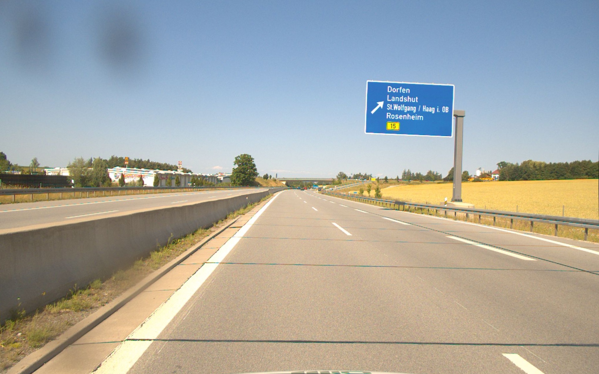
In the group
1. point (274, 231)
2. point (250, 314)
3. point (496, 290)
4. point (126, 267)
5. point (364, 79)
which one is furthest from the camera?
point (364, 79)

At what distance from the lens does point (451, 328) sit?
5563 millimetres

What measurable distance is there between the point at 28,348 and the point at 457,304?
5091mm

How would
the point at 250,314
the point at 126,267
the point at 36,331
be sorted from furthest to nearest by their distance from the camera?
the point at 126,267, the point at 250,314, the point at 36,331

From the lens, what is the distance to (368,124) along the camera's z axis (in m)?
39.7

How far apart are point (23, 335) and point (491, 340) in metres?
4.62

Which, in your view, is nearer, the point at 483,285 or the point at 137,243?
the point at 483,285

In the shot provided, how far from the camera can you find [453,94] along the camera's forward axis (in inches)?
1570

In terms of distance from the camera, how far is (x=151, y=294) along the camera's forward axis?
7258 millimetres

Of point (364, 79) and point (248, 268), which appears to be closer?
point (248, 268)

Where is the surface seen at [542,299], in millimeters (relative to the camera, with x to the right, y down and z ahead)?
(3416, 1587, 7238)

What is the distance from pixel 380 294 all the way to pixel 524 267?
4.66 meters

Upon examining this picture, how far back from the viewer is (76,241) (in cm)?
719

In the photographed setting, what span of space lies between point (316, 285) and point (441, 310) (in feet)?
6.93

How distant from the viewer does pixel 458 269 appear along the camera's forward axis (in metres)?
9.83

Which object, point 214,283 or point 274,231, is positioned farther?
point 274,231

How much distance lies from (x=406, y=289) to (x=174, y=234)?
7.03 metres

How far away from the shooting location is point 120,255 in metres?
8.77

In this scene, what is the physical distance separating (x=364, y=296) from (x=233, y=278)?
248cm

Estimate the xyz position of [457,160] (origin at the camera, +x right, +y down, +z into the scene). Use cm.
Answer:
(1214, -175, 4004)

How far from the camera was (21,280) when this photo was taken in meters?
5.65

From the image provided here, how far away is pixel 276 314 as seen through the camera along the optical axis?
6.11 meters

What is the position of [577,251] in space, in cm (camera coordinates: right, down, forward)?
(740, 175, 1364)
